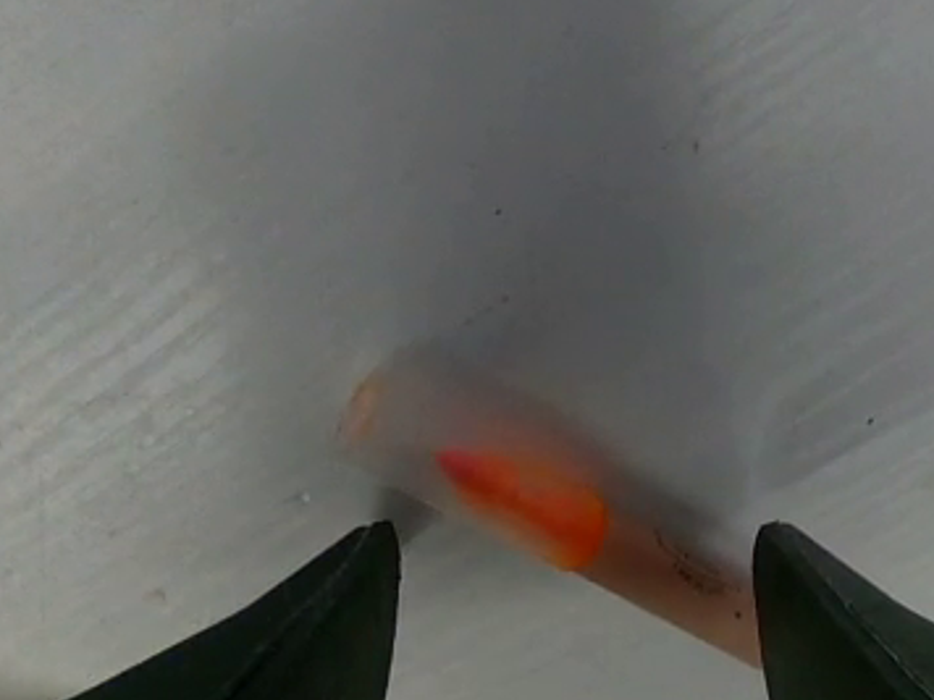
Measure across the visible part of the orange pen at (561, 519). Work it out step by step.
True span ≈ 1.7 cm
Edges: (542, 558), (595, 452)
Span in pixels = sqrt((595 - 542)^2 + (558 - 452)^2) = 119 px
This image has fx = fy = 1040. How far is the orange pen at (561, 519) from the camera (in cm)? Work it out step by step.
Distance = focal length * true span / span in pixels = 1040 * 1.7 / 119 = 14.9 cm
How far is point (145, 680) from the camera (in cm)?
8.7
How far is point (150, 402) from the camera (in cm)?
13.6
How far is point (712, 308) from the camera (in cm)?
14.1
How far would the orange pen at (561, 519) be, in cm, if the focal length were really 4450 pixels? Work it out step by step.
Distance = focal length * true span / span in pixels = 4450 * 1.7 / 119 = 63.6 cm
